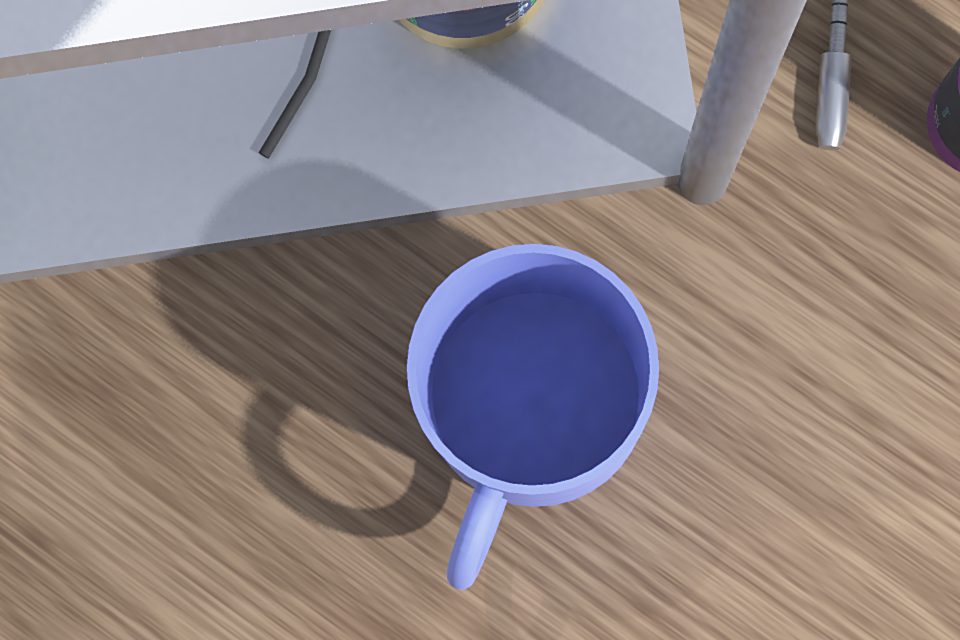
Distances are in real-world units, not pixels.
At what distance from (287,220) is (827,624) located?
10.17 inches

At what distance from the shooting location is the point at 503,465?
749mm

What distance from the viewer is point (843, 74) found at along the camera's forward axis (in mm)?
758

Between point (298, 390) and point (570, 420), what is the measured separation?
0.107 meters

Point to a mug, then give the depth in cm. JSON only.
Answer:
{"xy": [529, 383], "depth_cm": 75.3}

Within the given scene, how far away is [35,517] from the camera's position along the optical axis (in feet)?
2.486

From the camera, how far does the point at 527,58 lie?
758 mm

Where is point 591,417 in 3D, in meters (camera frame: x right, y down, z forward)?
(0.043, 0.038, 0.751)

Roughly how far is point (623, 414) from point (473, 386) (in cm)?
5.9

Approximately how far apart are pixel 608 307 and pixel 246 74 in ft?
0.562

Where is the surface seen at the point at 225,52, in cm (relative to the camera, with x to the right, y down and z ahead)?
(-10.0, -10.5, 76.3)

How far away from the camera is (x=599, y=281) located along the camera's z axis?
2.236 ft

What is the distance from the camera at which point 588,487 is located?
0.703 m

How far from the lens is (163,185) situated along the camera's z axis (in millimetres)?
756

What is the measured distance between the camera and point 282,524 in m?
0.754
